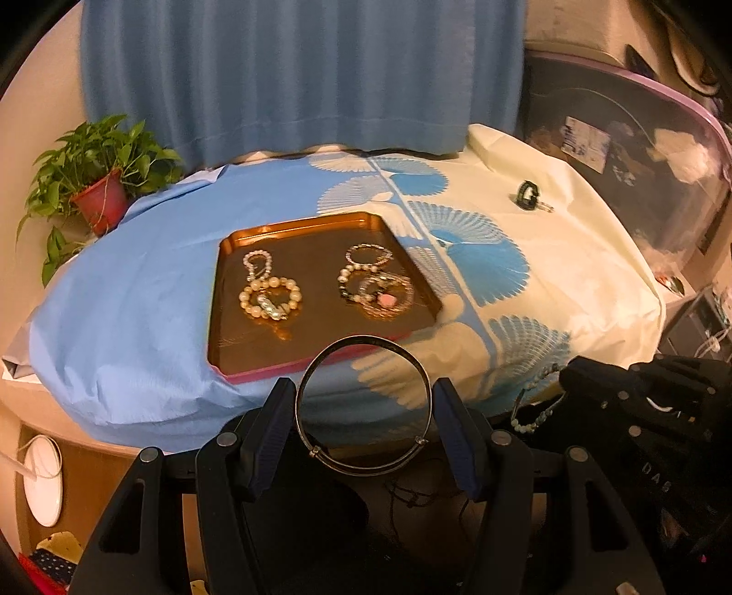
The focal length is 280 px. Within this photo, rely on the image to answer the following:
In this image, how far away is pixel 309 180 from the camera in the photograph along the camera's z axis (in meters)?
0.566

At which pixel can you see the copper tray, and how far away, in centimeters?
(316, 224), 42.5 centimeters

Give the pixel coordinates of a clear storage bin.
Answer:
(641, 151)

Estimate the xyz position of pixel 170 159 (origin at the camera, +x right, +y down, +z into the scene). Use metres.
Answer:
(-0.510, -0.397, 0.531)

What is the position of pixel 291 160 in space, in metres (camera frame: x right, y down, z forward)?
(-0.198, -0.406, 0.668)

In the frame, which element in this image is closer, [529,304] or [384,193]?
[529,304]

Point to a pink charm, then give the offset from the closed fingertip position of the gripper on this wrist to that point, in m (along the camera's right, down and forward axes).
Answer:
(387, 300), offset (0.026, -0.046, 0.183)

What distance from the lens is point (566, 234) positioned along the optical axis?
1.542ft

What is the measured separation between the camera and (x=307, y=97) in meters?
0.562

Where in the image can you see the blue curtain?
(298, 69)

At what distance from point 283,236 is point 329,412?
0.882ft

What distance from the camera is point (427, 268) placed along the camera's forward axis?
0.360 meters

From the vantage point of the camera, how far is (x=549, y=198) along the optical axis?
0.568 m

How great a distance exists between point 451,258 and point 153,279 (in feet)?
1.461

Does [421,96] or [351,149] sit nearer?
[421,96]

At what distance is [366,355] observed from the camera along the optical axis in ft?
0.871

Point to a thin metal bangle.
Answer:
(366, 341)

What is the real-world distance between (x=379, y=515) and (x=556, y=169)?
0.978 meters

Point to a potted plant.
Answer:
(99,183)

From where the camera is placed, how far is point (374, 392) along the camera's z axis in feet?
0.908

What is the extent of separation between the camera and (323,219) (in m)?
0.424

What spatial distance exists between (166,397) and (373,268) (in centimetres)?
28.6

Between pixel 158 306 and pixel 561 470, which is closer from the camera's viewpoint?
pixel 561 470
